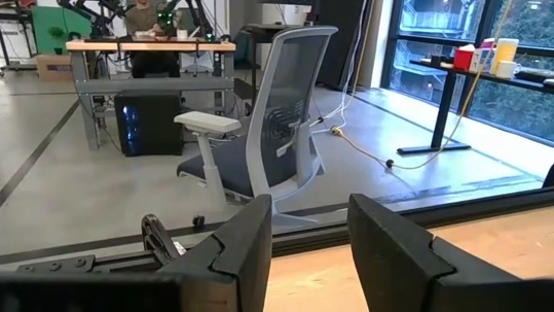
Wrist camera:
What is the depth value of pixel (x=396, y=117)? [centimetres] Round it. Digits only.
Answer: 324
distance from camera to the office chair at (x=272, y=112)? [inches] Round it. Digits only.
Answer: 45
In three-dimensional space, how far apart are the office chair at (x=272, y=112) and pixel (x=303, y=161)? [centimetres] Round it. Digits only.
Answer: 26
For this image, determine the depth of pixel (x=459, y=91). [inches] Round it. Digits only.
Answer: 111
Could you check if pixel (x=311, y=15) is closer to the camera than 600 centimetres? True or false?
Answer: true
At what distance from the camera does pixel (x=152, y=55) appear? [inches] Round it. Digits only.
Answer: 91
